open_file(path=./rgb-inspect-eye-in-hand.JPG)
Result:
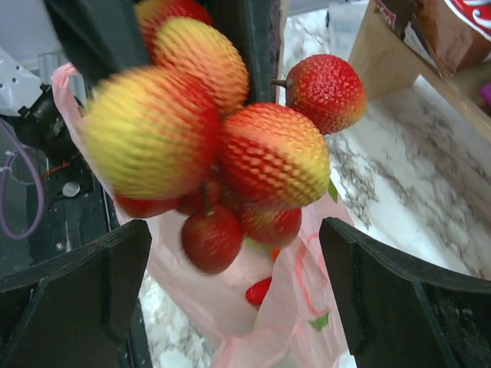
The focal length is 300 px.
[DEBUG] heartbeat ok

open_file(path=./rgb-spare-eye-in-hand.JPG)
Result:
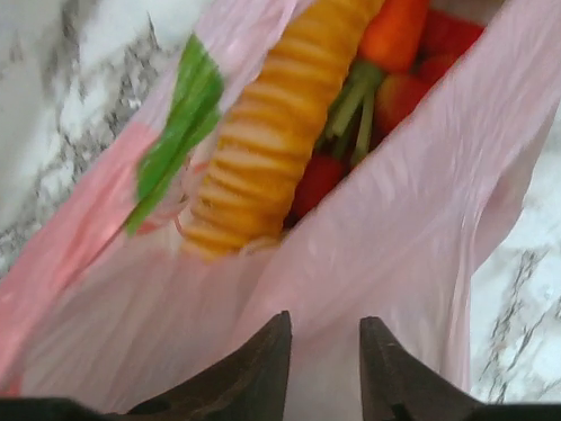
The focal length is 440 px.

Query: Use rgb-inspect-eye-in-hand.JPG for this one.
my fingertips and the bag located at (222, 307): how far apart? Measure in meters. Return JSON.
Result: {"result_m": 0.336}
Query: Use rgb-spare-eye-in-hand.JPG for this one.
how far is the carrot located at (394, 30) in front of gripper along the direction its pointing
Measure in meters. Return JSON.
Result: {"result_m": 0.170}
